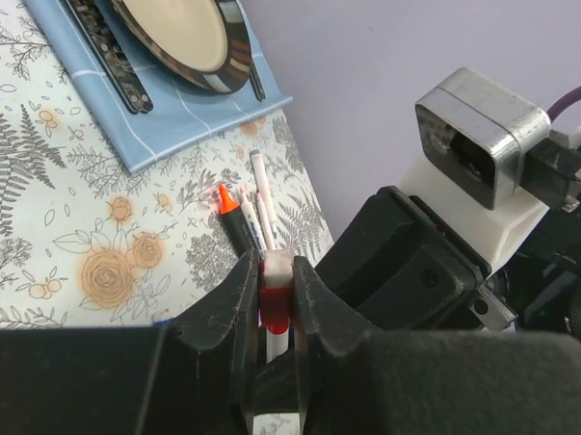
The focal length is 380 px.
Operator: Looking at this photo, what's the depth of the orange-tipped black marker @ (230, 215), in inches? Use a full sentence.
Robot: The camera is separated from the orange-tipped black marker @ (230, 215) by 15 in.
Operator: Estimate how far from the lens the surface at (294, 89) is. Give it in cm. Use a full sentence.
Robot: The surface at (294, 89) is at a depth of 61 cm.
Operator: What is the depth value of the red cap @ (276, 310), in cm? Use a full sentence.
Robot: The distance from the camera to the red cap @ (276, 310) is 12 cm.
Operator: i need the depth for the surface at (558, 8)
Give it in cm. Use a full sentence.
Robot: From the lens, the surface at (558, 8) is about 45 cm away.
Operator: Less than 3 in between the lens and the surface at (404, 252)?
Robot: No
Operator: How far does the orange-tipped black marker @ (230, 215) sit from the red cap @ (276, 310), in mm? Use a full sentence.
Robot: The distance from the red cap @ (276, 310) to the orange-tipped black marker @ (230, 215) is 269 mm.
